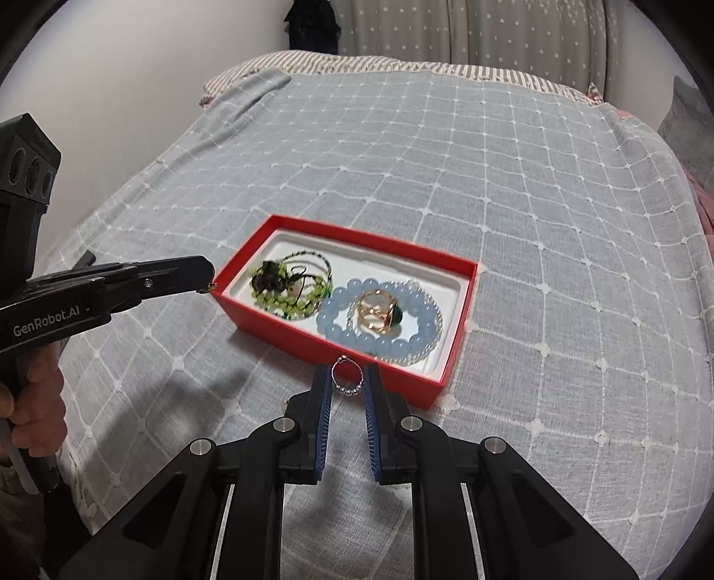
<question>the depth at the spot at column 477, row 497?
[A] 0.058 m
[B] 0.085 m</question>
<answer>A</answer>
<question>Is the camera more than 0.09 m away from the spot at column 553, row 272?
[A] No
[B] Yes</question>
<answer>B</answer>
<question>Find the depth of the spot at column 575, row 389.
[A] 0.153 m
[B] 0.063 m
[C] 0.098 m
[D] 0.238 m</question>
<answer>A</answer>
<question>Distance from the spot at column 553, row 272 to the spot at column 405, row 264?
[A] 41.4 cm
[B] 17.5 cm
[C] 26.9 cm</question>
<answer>B</answer>
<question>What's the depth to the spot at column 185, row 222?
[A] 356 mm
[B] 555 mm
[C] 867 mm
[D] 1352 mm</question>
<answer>A</answer>
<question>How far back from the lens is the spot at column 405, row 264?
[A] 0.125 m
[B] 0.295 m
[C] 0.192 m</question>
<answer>C</answer>
